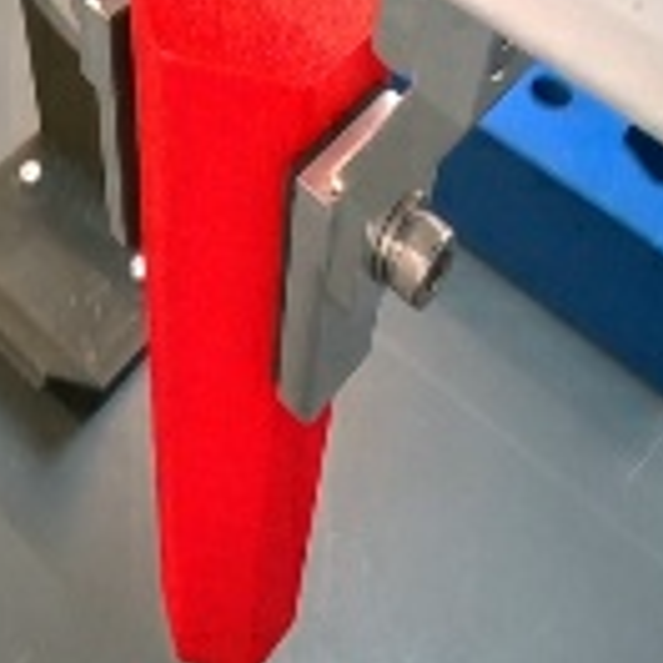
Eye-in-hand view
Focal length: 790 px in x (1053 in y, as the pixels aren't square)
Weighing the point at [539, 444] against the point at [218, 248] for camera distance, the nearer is the point at [218, 248].
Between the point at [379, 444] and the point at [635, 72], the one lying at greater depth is the point at [379, 444].
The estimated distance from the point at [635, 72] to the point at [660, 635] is 265 mm.
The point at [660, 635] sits 301 mm from the camera.
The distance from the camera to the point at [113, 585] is 281 mm.
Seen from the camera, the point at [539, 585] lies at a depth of 305 mm.
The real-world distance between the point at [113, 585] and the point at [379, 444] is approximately 117 mm.
